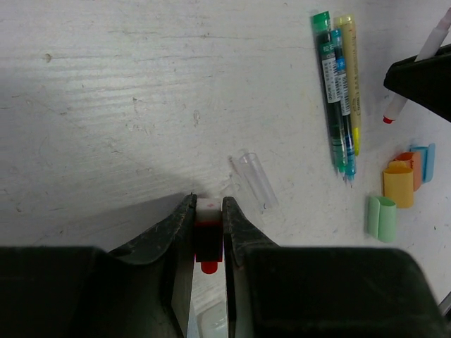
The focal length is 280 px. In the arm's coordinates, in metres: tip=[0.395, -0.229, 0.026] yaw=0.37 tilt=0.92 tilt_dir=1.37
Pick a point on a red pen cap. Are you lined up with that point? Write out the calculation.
Red pen cap: at (208, 232)
Where the gripper would land if it went straight down: (201, 199)
Error right in the image ≈ -0.013 m, after correcting for the viewing angle (in raw pixels, the point is right of the landing spot)
Error up in the image ≈ -0.008 m
Image right, in the arm's axes = (cos(yaw), sin(yaw)) = (cos(0.37), sin(0.37)) = (0.932, 0.362)
Image up, in the arm's axes = (-sin(yaw), cos(yaw)) = (-0.362, 0.932)
Move = error right × image right + error up × image up = -0.013 × (0.932, 0.362) + (-0.008) × (-0.362, 0.932) = (-0.009, -0.012) m
New position = tip + move = (0.395, -0.229) + (-0.009, -0.012) = (0.386, -0.241) m
Length of the move = √((-0.009)² + (-0.012)²) = 0.015 m
Lined up (within 0.02 m)? 0.015 < 0.02, so yes
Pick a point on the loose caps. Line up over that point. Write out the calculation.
Loose caps: at (398, 186)
Where the gripper would land if it went straight down: (201, 199)
Error right in the image ≈ 0.205 m
Error up in the image ≈ -0.013 m, after correcting for the viewing angle (in raw pixels, the point is above the landing spot)
Image right, in the arm's axes = (cos(yaw), sin(yaw)) = (cos(0.37), sin(0.37)) = (0.932, 0.362)
Image up, in the arm's axes = (-sin(yaw), cos(yaw)) = (-0.362, 0.932)
Move = error right × image right + error up × image up = 0.205 × (0.932, 0.362) + (-0.013) × (-0.362, 0.932) = (0.196, 0.062) m
New position = tip + move = (0.395, -0.229) + (0.196, 0.062) = (0.591, -0.167) m
Length of the move = √(0.196² + 0.062²) = 0.206 m
Lined up to begin with (within 0.02 m)? 0.206 ≥ 0.02, so no
